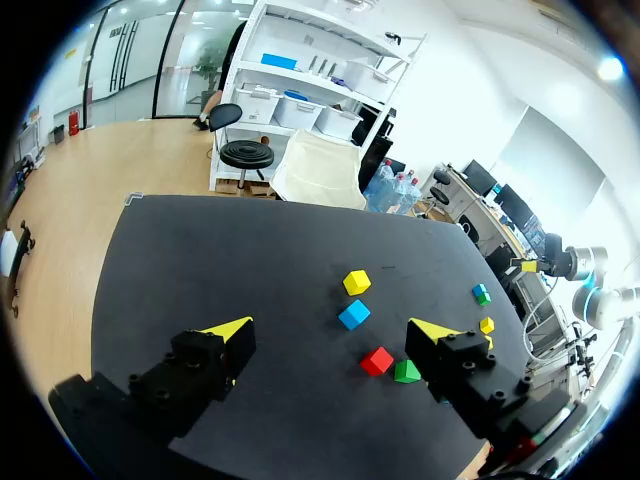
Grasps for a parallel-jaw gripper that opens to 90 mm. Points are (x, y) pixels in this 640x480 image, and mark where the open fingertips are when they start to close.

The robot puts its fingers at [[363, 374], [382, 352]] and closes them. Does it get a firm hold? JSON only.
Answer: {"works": true}

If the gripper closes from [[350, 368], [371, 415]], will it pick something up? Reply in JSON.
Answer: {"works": false, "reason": "misses"}

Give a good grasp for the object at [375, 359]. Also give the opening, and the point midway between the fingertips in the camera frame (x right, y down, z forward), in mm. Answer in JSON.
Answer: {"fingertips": [[365, 380], [377, 346]], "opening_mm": 61, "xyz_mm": [62, 173, 269]}

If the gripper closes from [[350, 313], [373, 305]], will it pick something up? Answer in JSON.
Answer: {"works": false, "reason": "misses"}

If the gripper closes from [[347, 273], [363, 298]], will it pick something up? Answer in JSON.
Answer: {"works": true}

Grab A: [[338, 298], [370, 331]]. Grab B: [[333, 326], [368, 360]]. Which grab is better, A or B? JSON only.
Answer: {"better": "A", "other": "misses"}

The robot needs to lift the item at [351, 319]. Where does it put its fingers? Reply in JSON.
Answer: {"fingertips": [[340, 305], [362, 329]]}

